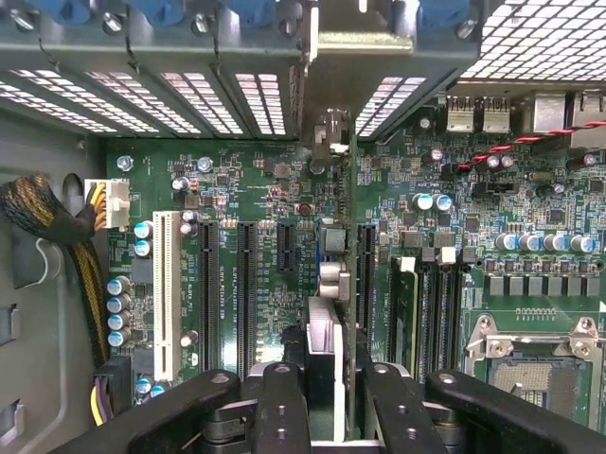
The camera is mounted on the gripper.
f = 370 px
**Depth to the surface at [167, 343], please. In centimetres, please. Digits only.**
18.6

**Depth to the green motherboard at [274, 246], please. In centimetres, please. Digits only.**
19.8

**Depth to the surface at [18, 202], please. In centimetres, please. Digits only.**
12.7

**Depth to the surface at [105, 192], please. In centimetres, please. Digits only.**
17.3

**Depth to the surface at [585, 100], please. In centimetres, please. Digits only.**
16.6

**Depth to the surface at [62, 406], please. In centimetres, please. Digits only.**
17.2

